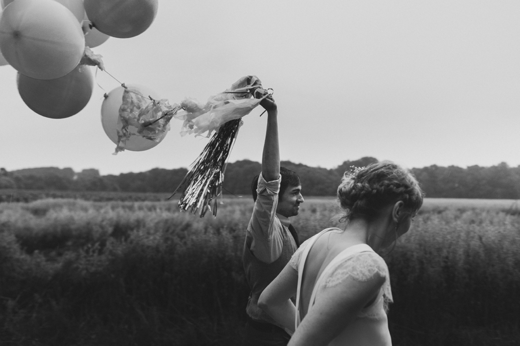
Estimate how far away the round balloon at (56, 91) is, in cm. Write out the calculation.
Edges: (18, 93), (94, 84)
Real span ≈ 38.5 cm
Span in pixels = √((94 − 18)² + (93 − 84)²) = 77 px
Focal length ≈ 420 px
Depth = focal length × real span / span in pixels = 420 × 38.5 / 77 = 210.0 cm
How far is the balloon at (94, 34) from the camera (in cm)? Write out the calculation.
Edges: (84, 15), (108, 38)
Real span ≈ 19.0 cm
Span in pixels = √((108 − 84)² + (38 − 15)²) = 33 px
Depth = focal length × real span / span in pixels = 420 × 19.0 / 33 = 241.8 cm
